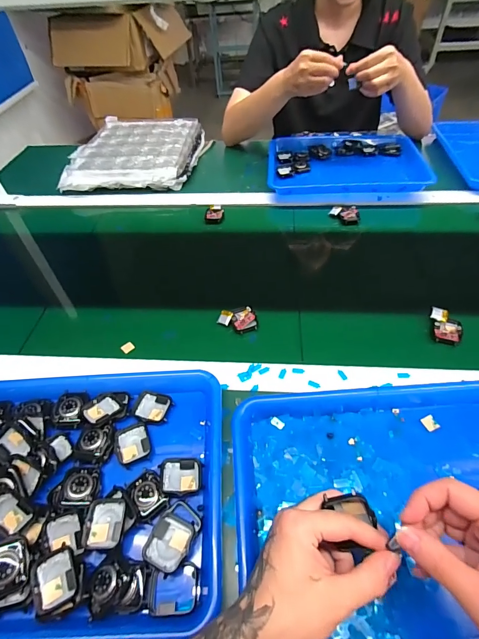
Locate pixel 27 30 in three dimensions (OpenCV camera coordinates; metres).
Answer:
(-0.978, -1.336, 1.573)

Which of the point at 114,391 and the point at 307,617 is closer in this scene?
the point at 307,617

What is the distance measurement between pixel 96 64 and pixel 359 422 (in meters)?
1.949

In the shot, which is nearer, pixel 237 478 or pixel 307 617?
pixel 307 617

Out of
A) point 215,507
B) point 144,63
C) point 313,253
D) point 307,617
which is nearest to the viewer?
point 307,617

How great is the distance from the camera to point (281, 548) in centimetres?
24.3

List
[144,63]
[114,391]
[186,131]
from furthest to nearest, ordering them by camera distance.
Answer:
[144,63] > [186,131] > [114,391]

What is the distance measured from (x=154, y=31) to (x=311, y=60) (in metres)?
1.291

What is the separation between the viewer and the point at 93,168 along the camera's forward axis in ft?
2.446

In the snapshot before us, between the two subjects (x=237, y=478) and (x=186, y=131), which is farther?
(x=186, y=131)

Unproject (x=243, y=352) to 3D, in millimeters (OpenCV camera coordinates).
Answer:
(6, 46, 475)

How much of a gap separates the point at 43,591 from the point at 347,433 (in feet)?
1.075

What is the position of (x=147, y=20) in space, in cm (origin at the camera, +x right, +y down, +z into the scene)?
(-39.7, -129.4, 147.2)

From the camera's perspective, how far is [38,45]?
5.406 feet

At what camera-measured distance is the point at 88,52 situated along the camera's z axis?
1563mm

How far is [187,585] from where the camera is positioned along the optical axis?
1.027ft

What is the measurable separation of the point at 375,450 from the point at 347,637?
16.2 cm

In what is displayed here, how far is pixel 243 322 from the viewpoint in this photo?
0.496m

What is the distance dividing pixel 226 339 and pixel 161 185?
1.428 feet

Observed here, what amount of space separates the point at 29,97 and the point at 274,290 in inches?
62.09

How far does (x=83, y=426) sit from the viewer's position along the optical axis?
39.2 cm

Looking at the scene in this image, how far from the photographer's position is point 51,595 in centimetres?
29.9

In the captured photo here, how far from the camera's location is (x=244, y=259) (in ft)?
3.545
